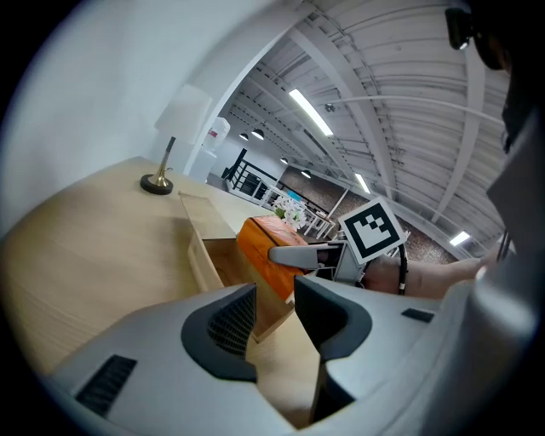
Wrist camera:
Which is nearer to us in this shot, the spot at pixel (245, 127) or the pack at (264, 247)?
the pack at (264, 247)
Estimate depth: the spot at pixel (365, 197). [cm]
407.2 cm
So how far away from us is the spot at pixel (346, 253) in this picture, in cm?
14.0 cm
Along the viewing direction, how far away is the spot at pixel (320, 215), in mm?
3888 mm
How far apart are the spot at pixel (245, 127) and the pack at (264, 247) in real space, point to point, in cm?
588.6 cm
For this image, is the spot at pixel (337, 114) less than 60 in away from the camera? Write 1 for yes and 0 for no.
0
